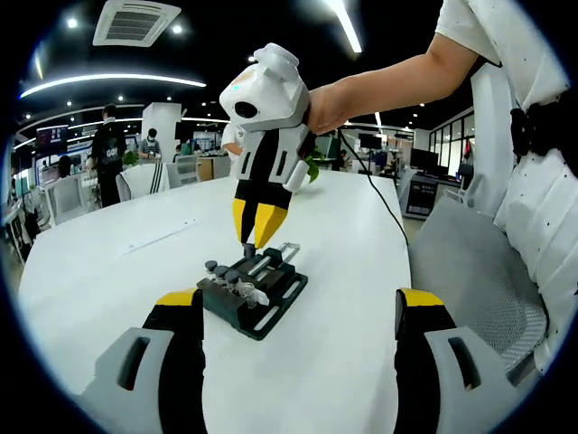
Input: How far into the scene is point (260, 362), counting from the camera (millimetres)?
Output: 162 mm.
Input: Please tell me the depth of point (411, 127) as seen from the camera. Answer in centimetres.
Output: 547.2 cm.
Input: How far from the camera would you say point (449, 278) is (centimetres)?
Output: 21.9 cm.
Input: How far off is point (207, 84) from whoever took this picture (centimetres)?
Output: 388.1 cm.
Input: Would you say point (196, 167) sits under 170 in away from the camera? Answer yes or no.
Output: Yes.
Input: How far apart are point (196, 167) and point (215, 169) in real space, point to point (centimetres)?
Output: 206.6 cm.
